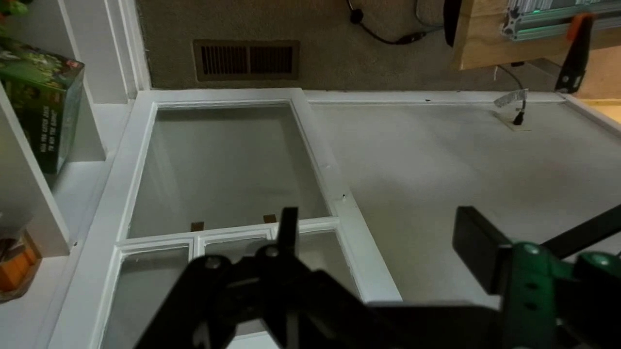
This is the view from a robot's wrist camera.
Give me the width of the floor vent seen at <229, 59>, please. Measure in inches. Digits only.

4.7

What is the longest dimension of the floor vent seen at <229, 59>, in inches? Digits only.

12.8

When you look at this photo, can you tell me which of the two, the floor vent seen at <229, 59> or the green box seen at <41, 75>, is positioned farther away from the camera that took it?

floor vent

